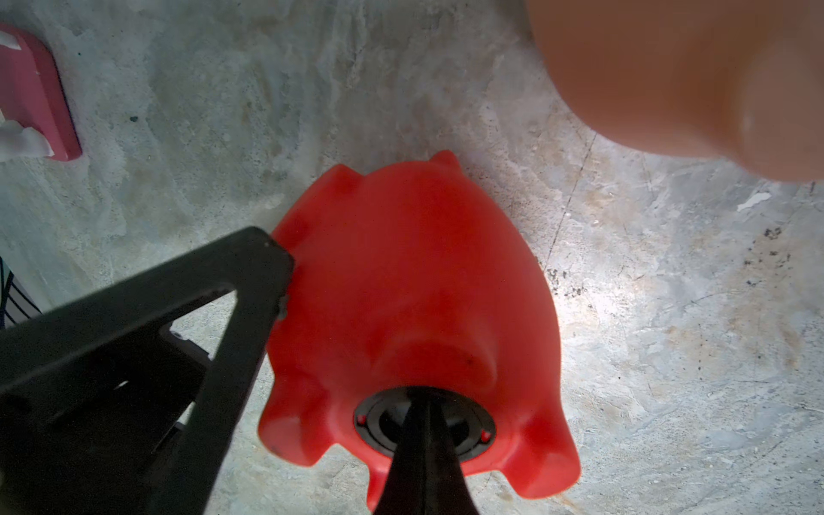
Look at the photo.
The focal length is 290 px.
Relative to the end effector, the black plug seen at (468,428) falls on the right.
